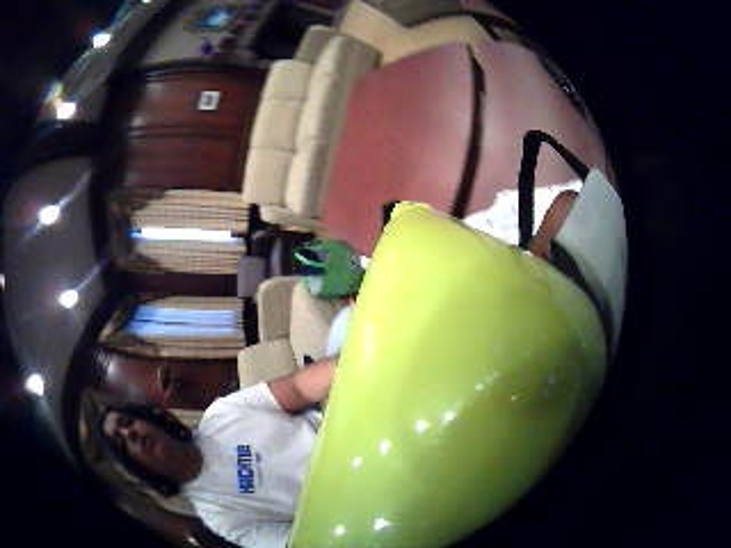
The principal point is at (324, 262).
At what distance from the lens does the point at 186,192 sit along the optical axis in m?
2.42

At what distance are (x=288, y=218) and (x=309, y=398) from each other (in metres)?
1.10

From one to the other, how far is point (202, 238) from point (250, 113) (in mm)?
2442

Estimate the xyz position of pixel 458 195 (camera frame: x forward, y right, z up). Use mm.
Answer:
(303, 284, 143)

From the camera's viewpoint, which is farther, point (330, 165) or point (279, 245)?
point (279, 245)

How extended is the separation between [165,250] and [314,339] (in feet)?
11.54

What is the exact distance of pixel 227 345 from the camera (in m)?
2.54

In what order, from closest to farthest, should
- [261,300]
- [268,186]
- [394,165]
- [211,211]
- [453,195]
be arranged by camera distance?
[453,195], [394,165], [261,300], [268,186], [211,211]

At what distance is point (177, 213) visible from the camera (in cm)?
248.6

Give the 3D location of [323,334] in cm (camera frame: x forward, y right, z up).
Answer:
(84.9, -0.4, -36.4)

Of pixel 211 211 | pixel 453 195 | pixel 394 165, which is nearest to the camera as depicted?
pixel 453 195

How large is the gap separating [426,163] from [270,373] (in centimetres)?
133.3

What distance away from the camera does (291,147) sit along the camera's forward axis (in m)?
1.47

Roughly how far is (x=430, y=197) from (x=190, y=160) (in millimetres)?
3593

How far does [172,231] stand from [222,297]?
173.5 cm

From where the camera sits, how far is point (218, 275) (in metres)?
3.36

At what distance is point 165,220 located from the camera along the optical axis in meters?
2.44

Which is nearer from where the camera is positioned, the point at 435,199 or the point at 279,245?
the point at 435,199

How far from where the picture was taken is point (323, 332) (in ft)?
2.78

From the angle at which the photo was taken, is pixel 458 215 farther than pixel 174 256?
No

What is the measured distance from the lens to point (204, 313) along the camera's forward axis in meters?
3.08

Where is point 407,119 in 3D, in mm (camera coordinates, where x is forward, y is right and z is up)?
(388, 241, 413)

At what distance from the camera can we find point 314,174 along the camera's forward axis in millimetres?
1145
